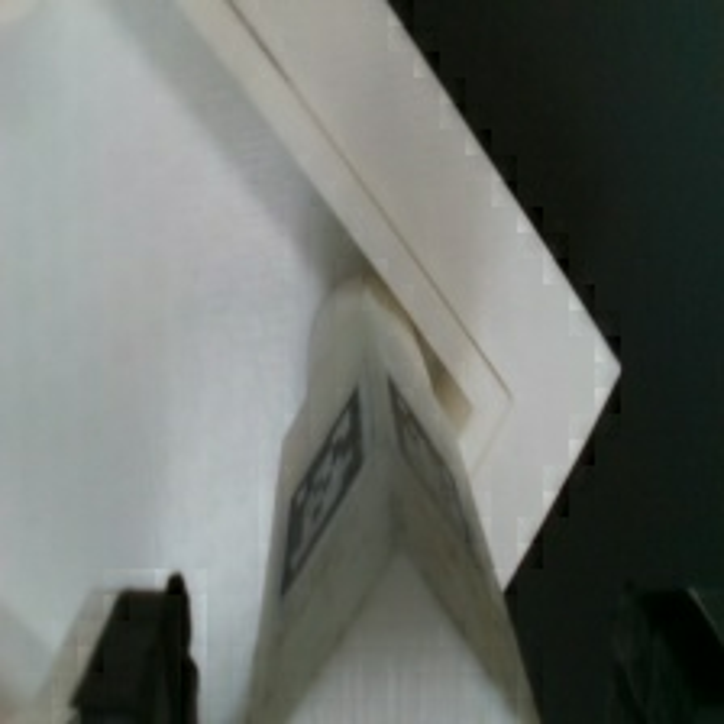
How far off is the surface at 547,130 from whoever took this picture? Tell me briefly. Roughly 14.5 centimeters from the viewpoint.
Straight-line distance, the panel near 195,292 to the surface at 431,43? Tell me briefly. That's roughly 7.6 centimeters.
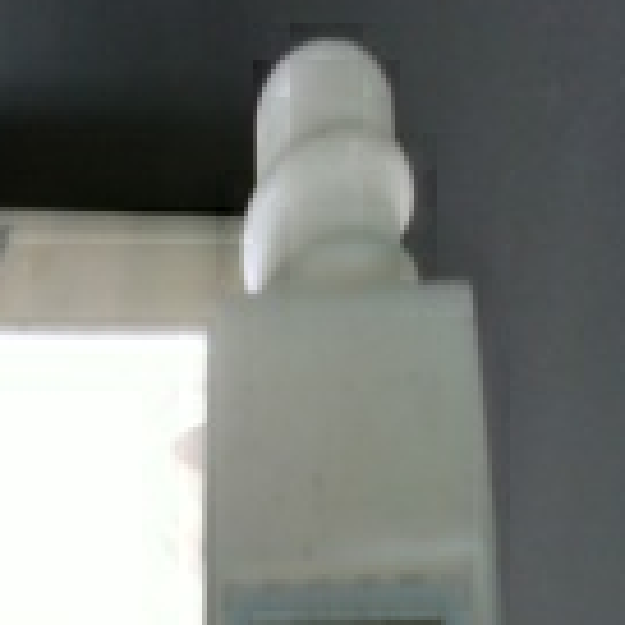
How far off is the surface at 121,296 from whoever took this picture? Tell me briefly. Roughly 15.0 centimeters from the viewpoint.
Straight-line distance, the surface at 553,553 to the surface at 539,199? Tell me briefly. That's roughly 6.5 centimeters.
